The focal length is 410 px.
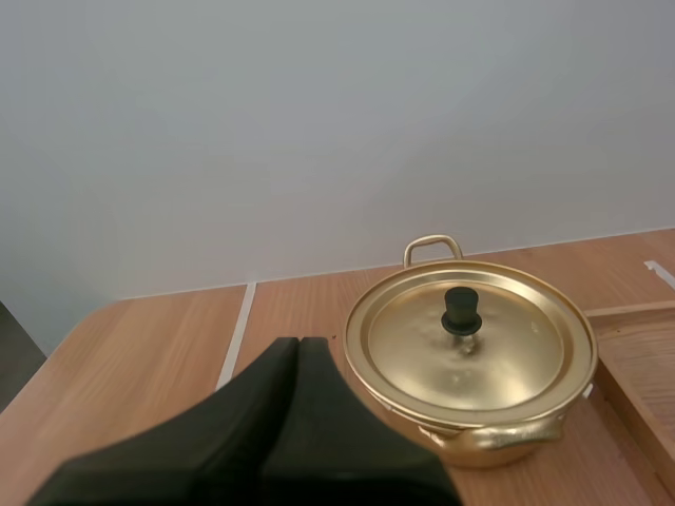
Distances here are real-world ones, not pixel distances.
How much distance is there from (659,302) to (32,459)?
57.8 cm

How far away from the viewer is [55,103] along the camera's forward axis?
15.88 inches

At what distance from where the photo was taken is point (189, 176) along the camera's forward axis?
44.7 centimetres

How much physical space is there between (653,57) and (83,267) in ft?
2.188

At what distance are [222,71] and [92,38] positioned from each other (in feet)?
0.383

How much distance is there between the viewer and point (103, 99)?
40.2 centimetres

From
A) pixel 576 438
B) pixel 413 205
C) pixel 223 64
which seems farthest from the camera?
pixel 413 205

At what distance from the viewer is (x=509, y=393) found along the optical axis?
24.6 centimetres

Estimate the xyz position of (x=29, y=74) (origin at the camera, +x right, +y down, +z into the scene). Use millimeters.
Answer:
(-301, -170, 387)

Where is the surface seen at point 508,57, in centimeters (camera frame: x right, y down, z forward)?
(15.6, -18.6, 38.7)

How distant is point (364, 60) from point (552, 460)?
0.364 meters

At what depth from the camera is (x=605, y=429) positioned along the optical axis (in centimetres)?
29.0

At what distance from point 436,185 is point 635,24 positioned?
0.229 m

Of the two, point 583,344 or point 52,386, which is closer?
point 583,344

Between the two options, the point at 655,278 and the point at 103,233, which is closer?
the point at 655,278

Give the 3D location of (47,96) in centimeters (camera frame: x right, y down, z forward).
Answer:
(-29.2, -15.3, 39.9)

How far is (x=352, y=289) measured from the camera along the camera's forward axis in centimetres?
48.1

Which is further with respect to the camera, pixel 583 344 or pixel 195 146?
pixel 195 146

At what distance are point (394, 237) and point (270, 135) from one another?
184mm

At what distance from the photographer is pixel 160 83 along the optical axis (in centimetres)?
39.5

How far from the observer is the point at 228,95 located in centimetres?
40.2

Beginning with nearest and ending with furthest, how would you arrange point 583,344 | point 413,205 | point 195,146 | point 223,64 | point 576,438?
point 583,344 < point 576,438 < point 223,64 < point 195,146 < point 413,205

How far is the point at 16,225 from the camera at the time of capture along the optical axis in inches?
18.75
